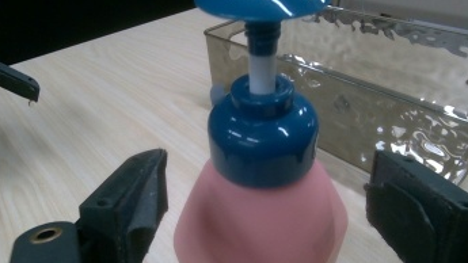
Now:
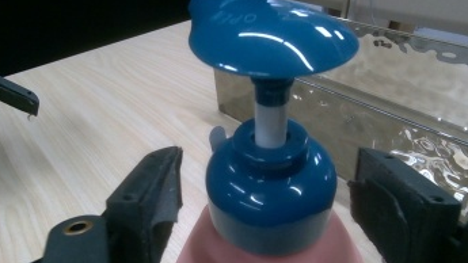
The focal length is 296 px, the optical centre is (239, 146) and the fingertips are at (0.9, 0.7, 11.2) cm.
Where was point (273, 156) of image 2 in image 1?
[264, 100]
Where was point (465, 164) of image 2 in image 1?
[442, 132]
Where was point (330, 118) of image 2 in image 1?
[320, 99]
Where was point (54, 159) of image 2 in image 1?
[56, 143]
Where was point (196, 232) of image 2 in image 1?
[197, 187]
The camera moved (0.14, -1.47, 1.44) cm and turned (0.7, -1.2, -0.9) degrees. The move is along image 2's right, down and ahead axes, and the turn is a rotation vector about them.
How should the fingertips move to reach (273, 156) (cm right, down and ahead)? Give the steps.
In image 1: (264, 100)
Lens distortion: small
Corrected for the turn = (264, 100) rotated by (-0.7, 1.2, 0.9) degrees = (271, 104)
Shift in y = 104 - 156 = -52 px
Pixels from centre = 104 - 146 = -42 px
Depth = (focal length * move down - pixels from centre * move ahead) / shift = (296 * (-1.47) - (-42) * 1.44) / (-52) = (-435.12 - (-60.48)) / (-52) = -374.64 / (-52) = 7.2 cm
Right of the camera = (x - centre x) * depth / focal length = (273 - 239) * 7.2 / 296 = 0.8 cm
Down from the camera = (y - centre y) * depth / focal length = (156 - 146) * 7.2 / 296 = 0.2 cm
From the fingertips = (right, down, depth) - fingertips = (0.8, 0.2, 7.2) - (0.9, 0.7, 11.2) = (-0.1, -0.5, -4.0) cm
If I closed now, would that point be between the fingertips? maybe
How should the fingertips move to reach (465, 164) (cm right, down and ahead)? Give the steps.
In image 1: (442, 132)
Lens distortion: small
Corrected for the turn = (442, 132) rotated by (-0.7, 1.2, 0.9) degrees = (451, 139)
Shift in y = 139 - 164 = -25 px
Pixels from centre = 139 - 146 = -7 px
Depth = (focal length * move down - pixels from centre * move ahead) / shift = (296 * (-1.47) - (-7) * 1.44) / (-25) = (-435.12 - (-10.08)) / (-25) = -425.04 / (-25) = 17.0 cm
Right of the camera ≈ 13.2 cm
Down from the camera ≈ 1.1 cm
From the fingertips = (right, down, depth) - fingertips = (13.2, 1.1, 17.0) - (0.9, 0.7, 11.2) = (12.3, 0.4, 5.8) cm
If I closed now, would that point be between the fingertips? no
